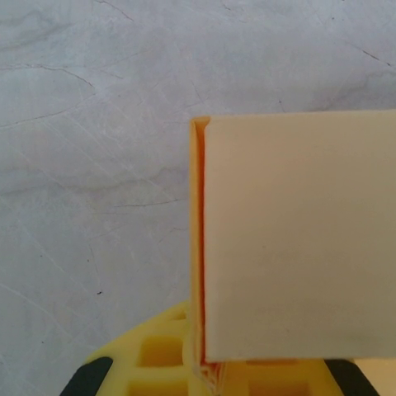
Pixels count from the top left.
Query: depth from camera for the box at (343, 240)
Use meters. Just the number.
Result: 0.051
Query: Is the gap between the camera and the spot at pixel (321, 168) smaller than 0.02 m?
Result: nope
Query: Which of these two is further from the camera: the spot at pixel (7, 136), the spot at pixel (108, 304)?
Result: spot at pixel (7, 136)
